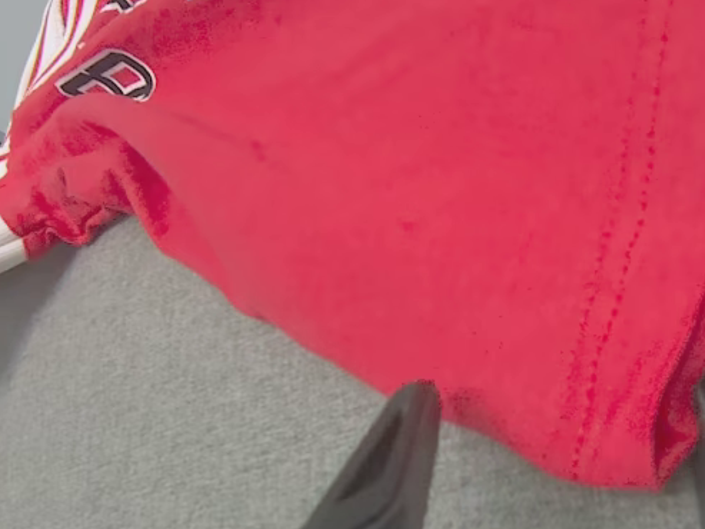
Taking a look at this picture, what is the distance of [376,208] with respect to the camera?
0.138m

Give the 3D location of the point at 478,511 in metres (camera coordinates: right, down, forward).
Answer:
(0.018, 0.037, 0.103)

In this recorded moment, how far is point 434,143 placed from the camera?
0.444ft

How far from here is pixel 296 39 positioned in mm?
193

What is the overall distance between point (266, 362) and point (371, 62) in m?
0.071

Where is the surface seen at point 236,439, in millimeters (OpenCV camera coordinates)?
(-25, 39, 169)

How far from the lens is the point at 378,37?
0.528 ft

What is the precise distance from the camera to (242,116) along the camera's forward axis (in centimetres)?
19.7

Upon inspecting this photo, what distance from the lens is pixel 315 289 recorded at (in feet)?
0.475

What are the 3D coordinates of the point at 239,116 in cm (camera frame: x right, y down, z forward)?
(-2.8, -3.8, 19.9)

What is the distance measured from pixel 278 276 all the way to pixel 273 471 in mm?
40

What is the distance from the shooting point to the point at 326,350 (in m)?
0.145

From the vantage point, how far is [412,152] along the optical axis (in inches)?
5.50

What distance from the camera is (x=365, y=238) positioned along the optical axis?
136 millimetres
